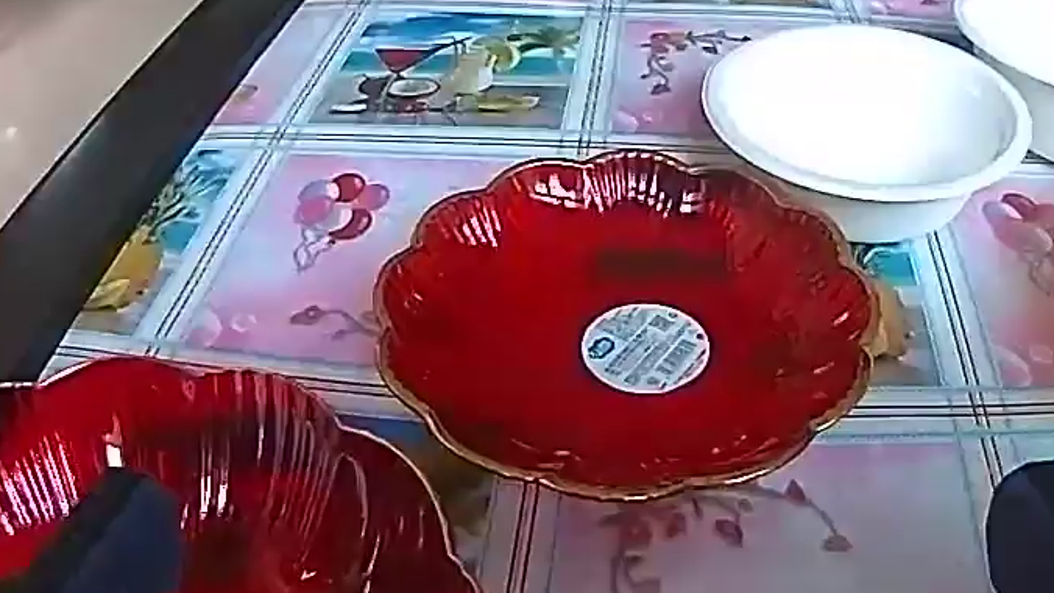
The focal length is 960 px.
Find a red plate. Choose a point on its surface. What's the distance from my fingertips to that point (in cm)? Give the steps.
Where the fingertips would meet: pixel (576, 442), depth ~ 13.1 cm
Red plate: pixel (615, 326), depth ~ 33.7 cm
Ahead = object depth - fingertip depth = 33.7 - 13.1 = 20.6 cm
Right of the fingertips ~ 1.3 cm
Down from the fingertips ~ 1.3 cm
Distance = sqrt(ahead**2 + right**2 + down**2) = sqrt(20.6**2 + 1.3**2 + 1.3**2) = 20.7 cm
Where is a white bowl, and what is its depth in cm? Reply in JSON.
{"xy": [875, 130], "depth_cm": 41.1}
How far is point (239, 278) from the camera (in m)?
0.360
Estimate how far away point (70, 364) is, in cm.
31.8
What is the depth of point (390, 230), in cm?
38.5
